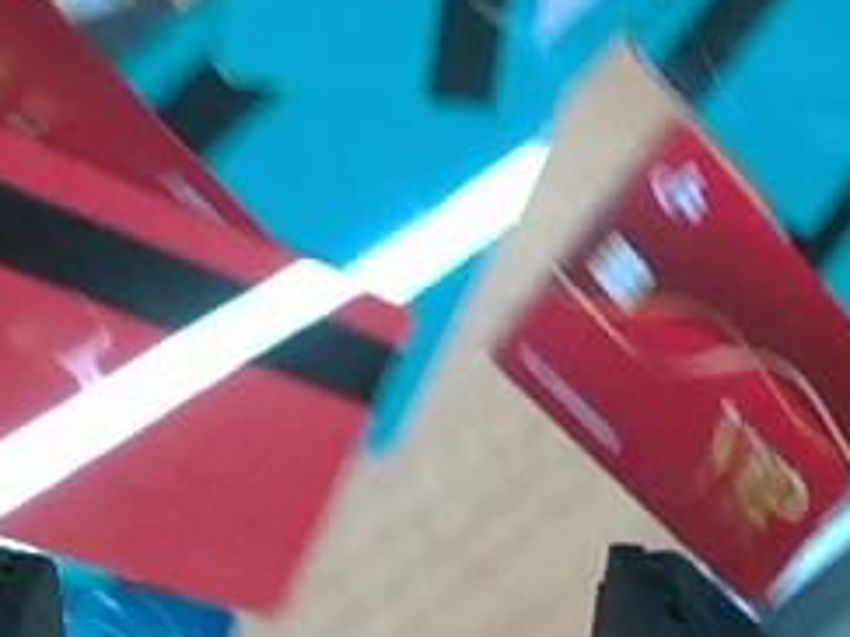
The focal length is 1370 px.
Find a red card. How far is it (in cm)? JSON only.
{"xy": [683, 341], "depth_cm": 24.5}
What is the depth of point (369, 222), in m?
0.214
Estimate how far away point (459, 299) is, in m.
0.224
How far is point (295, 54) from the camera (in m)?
0.205
